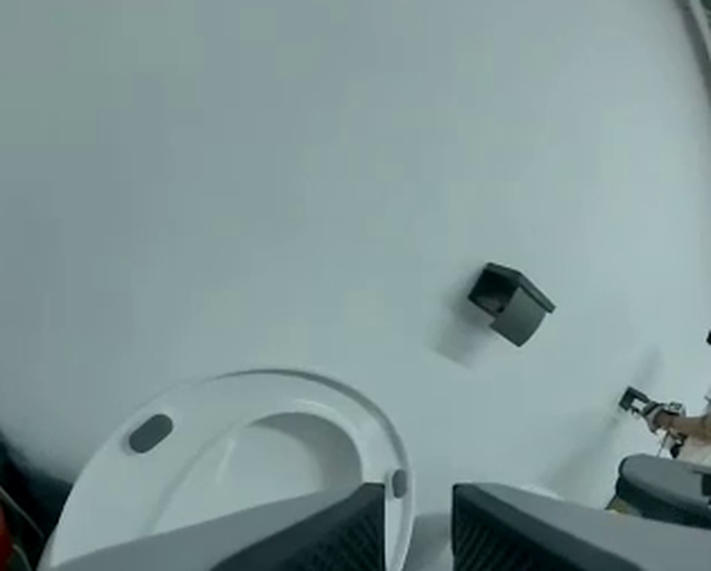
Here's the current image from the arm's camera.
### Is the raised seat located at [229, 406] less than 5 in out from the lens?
No.

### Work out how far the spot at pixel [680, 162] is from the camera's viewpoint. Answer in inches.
The camera is separated from the spot at pixel [680, 162] by 39.2 in.

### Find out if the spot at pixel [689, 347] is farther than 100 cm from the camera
Yes.

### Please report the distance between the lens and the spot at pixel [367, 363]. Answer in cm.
Seen from the camera, the spot at pixel [367, 363] lies at a depth of 70.9 cm.

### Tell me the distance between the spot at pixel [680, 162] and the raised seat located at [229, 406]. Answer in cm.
Between the spot at pixel [680, 162] and the raised seat located at [229, 406], the distance is 171.6 cm.

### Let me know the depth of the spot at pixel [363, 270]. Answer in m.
Relative to the camera, the spot at pixel [363, 270] sits at a depth of 0.659 m.

